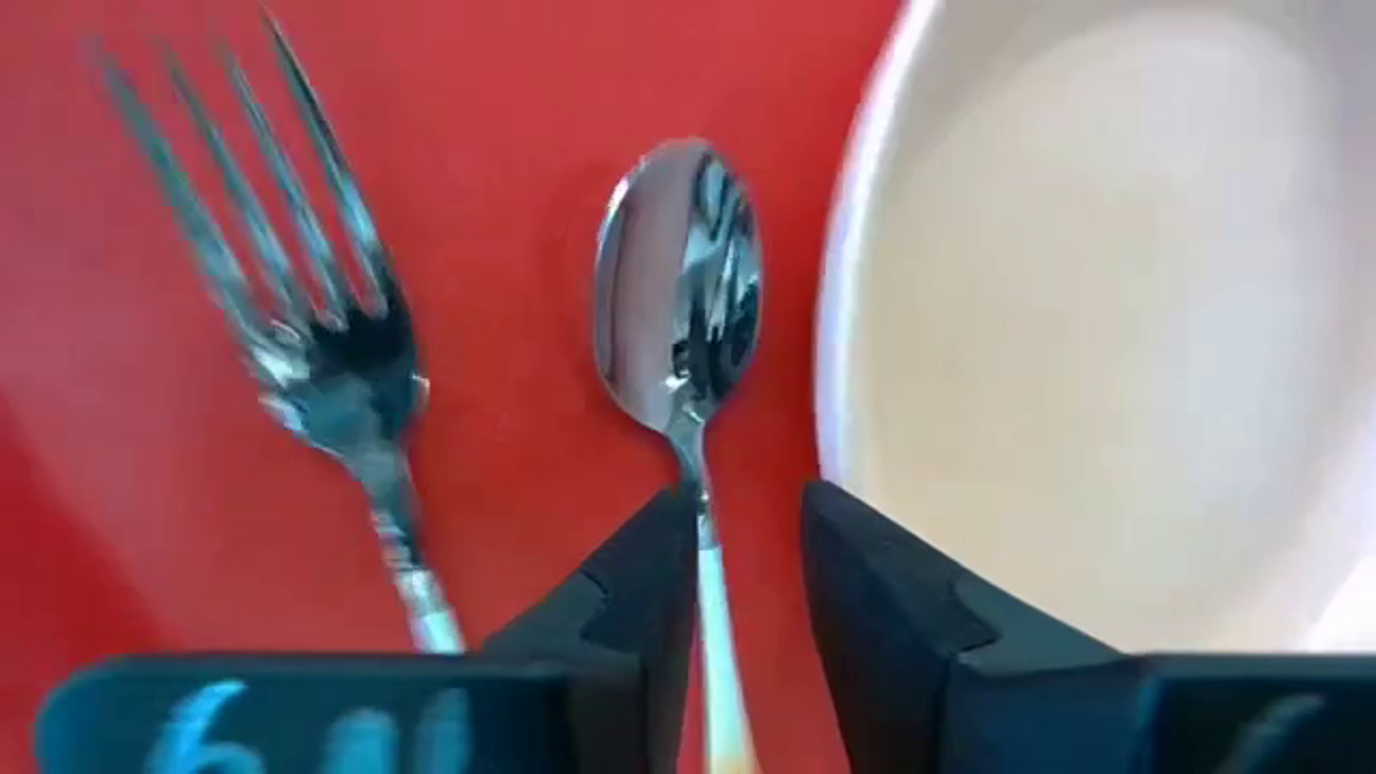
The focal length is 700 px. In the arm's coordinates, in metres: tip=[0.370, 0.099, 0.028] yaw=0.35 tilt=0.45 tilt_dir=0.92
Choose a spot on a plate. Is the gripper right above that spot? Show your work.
Plate: pixel (1097, 310)
Where the gripper would land: (685, 473)
Offset right in the picture ≈ 0.109 m
Offset up in the picture ≈ 0.033 m
Picture right, in the arm's axes = (cos(yaw), sin(yaw)) = (cos(0.35), sin(0.35)) = (0.939, 0.343)
Picture up, in the arm's axes = (-sin(yaw), cos(yaw)) = (-0.343, 0.939)
Move = offset right * picture right + offset up * picture up = 0.109 * (0.939, 0.343) + 0.033 * (-0.343, 0.939) = (0.091, 0.068) m
Goal = tip + move = (0.370, 0.099) + (0.091, 0.068) = (0.461, 0.167) m
Distance to move = sqrt(0.091^2 + 0.068^2) = 0.114 m
Lined up (within 0.02 m)? 0.114 >= 0.02, so no
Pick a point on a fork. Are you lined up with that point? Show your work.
Fork: pixel (332, 362)
Where the gripper would land: (685, 473)
Offset right in the picture ≈ -0.061 m
Offset up in the picture ≈ 0.025 m
Picture right, in the arm's axes = (cos(yaw), sin(yaw)) = (cos(0.35), sin(0.35)) = (0.939, 0.343)
Picture up, in the arm's axes = (-sin(yaw), cos(yaw)) = (-0.343, 0.939)
Move = offset right * picture right + offset up * picture up = -0.061 * (0.939, 0.343) + 0.025 * (-0.343, 0.939) = (-0.066, 0.003) m
Goal = tip + move = (0.370, 0.099) + (-0.066, 0.003) = (0.304, 0.102) m
Distance to move = sqrt((-0.066)^2 + 0.003^2) = 0.066 m
Lined up (within 0.02 m)? 0.066 >= 0.02, so no
